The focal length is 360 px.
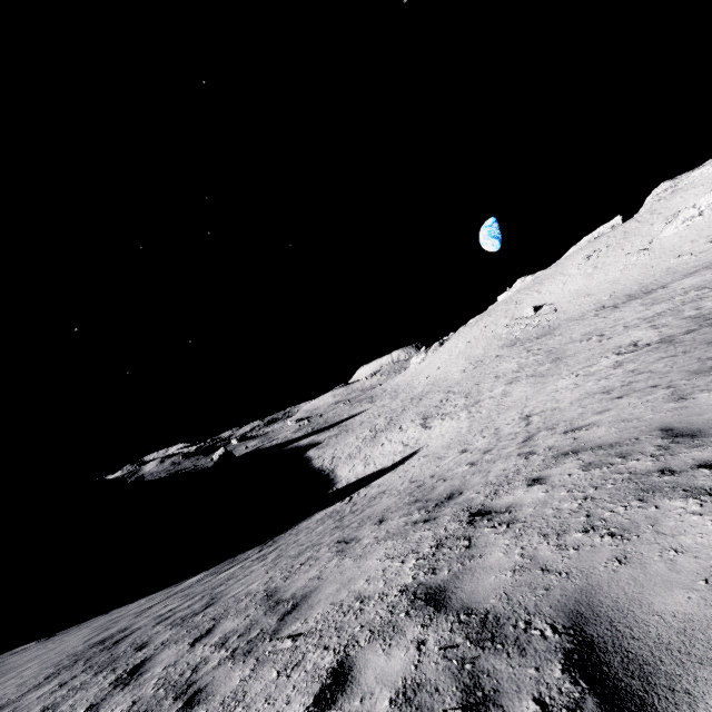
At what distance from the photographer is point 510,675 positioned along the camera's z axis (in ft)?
7.11

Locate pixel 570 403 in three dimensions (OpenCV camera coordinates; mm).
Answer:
(7703, 1701, 12805)

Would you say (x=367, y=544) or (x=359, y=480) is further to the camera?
(x=359, y=480)

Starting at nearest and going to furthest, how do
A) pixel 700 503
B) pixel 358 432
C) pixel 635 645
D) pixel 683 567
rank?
pixel 635 645 < pixel 683 567 < pixel 700 503 < pixel 358 432

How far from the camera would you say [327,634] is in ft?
12.3

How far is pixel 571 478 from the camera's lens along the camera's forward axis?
16.0 feet

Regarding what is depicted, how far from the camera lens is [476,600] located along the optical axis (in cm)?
306

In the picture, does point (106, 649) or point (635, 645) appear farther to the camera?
point (106, 649)

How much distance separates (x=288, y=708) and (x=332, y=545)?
5713 mm

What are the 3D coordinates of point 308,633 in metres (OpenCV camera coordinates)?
(-0.53, 3.12, 4.00)

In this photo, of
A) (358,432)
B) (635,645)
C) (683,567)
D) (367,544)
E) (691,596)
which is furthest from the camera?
(358,432)

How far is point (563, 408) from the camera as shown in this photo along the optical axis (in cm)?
1245

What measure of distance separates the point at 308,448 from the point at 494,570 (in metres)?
60.4

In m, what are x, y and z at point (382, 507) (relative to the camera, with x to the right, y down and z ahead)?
(0.79, 4.61, 10.80)

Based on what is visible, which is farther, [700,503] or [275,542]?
[275,542]

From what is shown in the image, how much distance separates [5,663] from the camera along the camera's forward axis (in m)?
12.5

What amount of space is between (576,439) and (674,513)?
4182mm

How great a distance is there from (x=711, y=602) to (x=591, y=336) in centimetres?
3052

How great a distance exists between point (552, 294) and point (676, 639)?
206 ft

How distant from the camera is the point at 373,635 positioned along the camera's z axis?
3.27m

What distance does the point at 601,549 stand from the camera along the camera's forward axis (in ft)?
9.87

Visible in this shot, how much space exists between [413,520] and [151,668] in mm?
4712

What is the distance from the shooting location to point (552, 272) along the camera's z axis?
210ft
